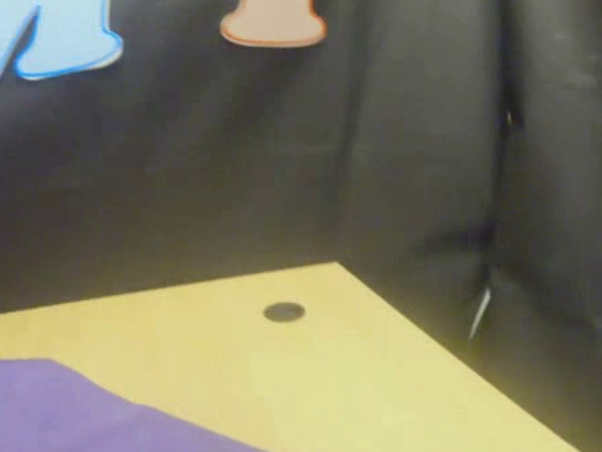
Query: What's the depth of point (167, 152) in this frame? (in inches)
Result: around 22.8 in
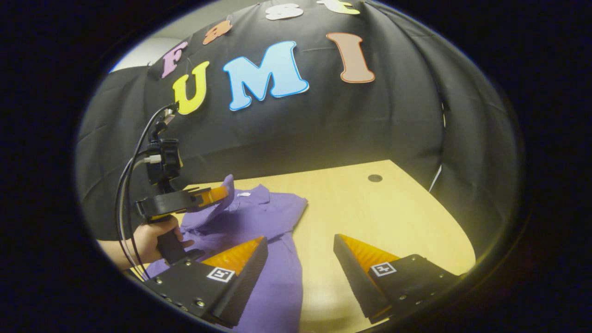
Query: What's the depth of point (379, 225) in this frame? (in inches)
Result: around 11.6 in
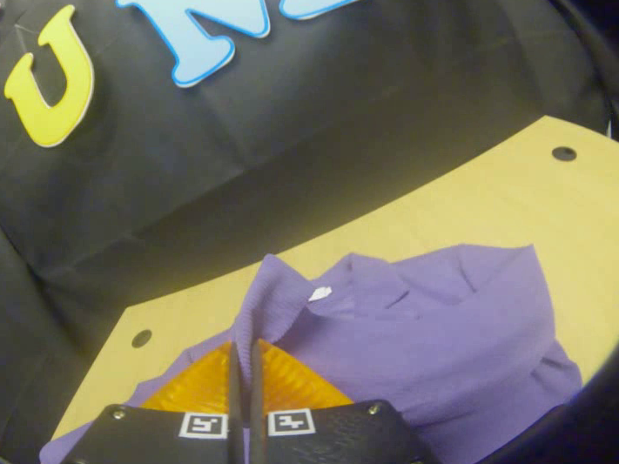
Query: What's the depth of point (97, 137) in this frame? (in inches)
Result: around 14.5 in
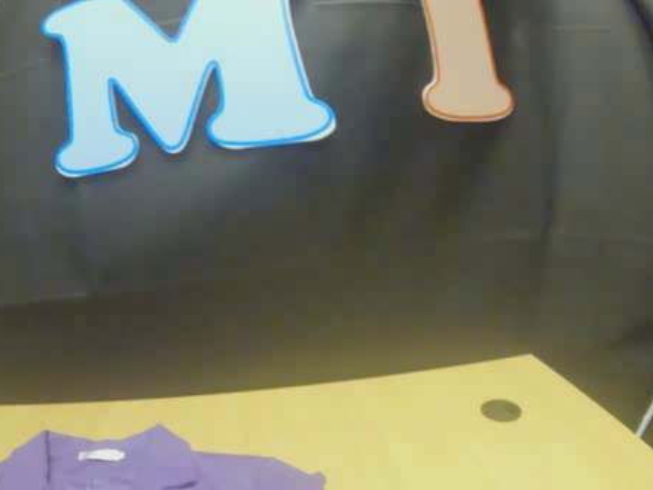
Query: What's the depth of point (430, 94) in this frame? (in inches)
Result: around 23.0 in
